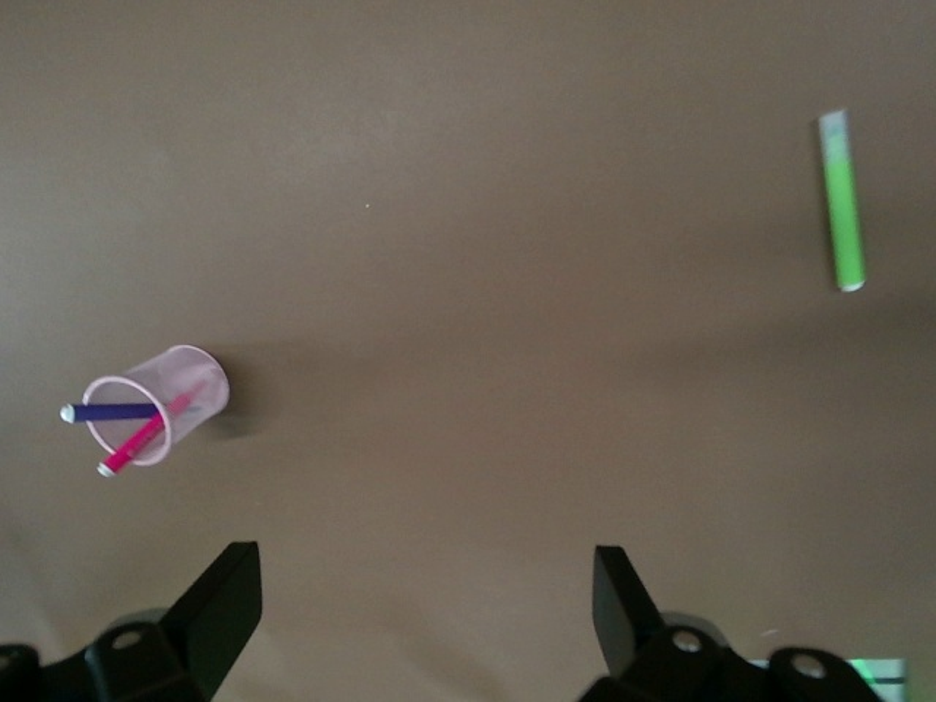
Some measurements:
How far would my fingertips travel in a straight line to get to the green pen @ 834,125? A rough figure will do. Tell me briefly.
Answer:
Something like 42 cm.
